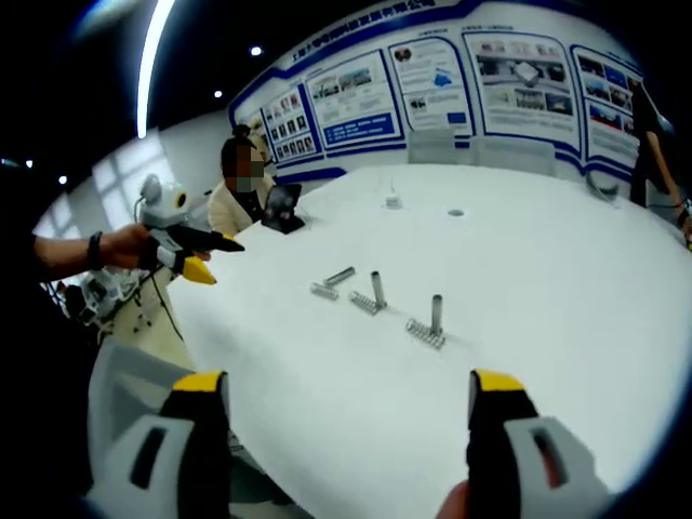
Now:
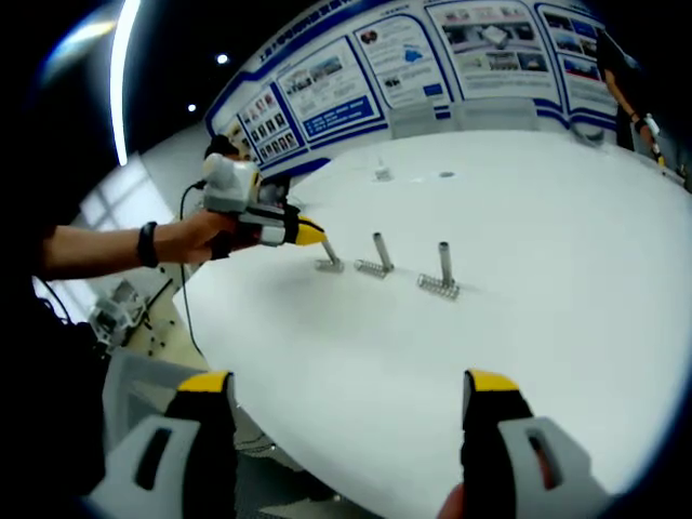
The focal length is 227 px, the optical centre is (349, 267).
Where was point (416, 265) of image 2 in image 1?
[408, 307]
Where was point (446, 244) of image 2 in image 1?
[439, 297]
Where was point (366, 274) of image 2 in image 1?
[358, 307]
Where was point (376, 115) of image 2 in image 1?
[397, 134]
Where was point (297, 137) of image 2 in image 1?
[316, 143]
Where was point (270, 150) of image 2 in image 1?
[287, 151]
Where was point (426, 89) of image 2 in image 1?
[450, 116]
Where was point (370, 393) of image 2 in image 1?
[344, 422]
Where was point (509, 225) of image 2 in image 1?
[506, 279]
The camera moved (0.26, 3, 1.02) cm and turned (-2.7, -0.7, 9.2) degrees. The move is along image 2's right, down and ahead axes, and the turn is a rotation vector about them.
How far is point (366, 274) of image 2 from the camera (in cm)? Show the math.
In image 1: (358, 307)
Lens distortion: small
Corrected for the turn = (358, 307) rotated by (2.7, 0.7, -9.2) degrees = (366, 294)
Shift in y = 294 - 274 = 20 px
Pixels from centre = 294 - 267 = 27 px
Depth = (focal length × move down - pixels from centre × move ahead) / shift = (227 × 3 - 27 × 1.02) / 20 = (681 - 27.54) / 20 = 653.46 / 20 = 32.7 cm
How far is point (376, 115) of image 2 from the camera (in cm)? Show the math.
In image 1: (397, 134)
Lens distortion: too large to triangulate
Depth ≈ 197.0 cm
